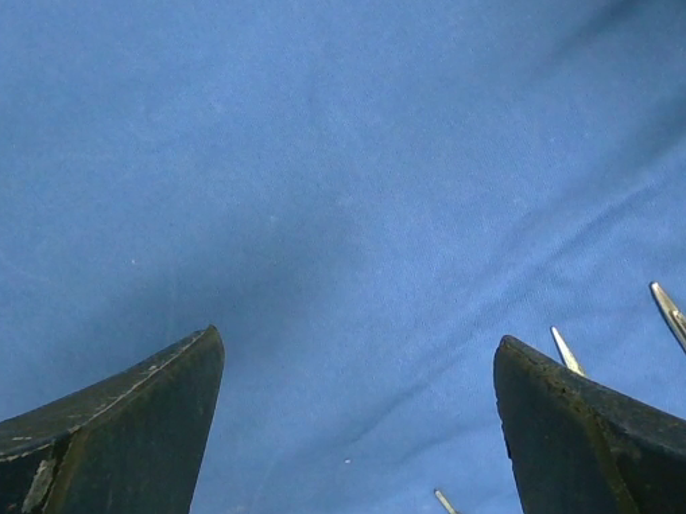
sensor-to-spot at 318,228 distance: 23 cm
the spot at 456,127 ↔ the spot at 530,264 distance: 7 cm
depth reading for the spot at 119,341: 23 cm
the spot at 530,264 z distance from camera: 24 cm
